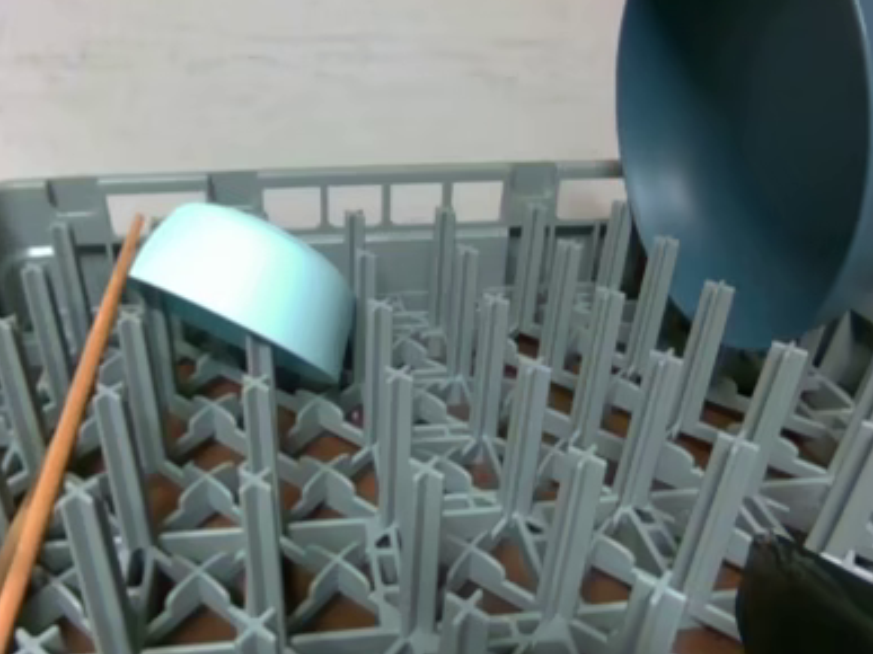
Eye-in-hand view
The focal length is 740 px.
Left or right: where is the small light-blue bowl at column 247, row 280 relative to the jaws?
Left.

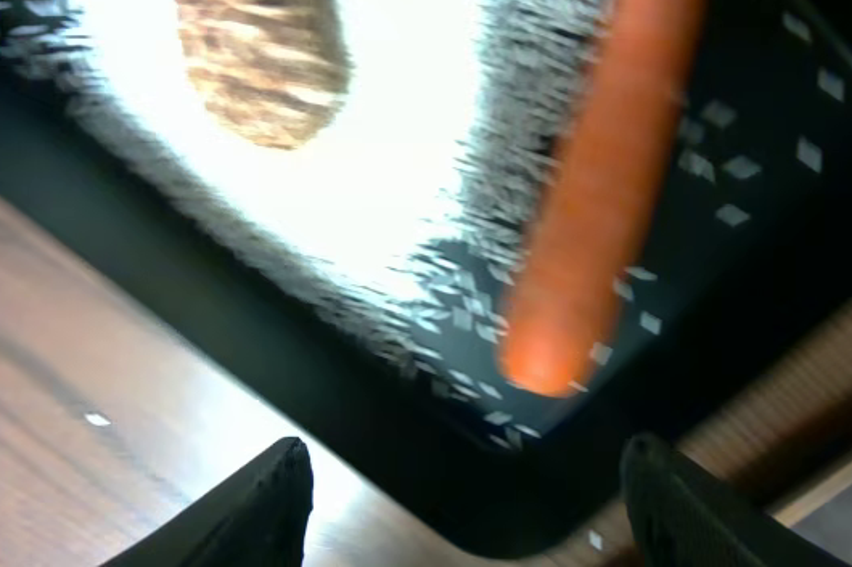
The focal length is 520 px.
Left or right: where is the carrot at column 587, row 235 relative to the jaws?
Right.

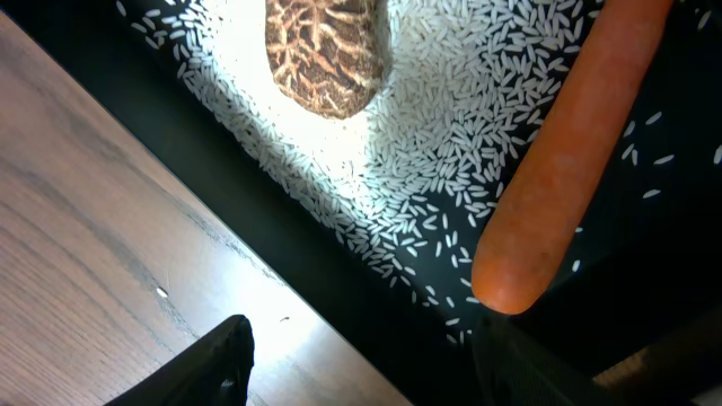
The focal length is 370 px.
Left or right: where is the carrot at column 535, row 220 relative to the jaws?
Right.

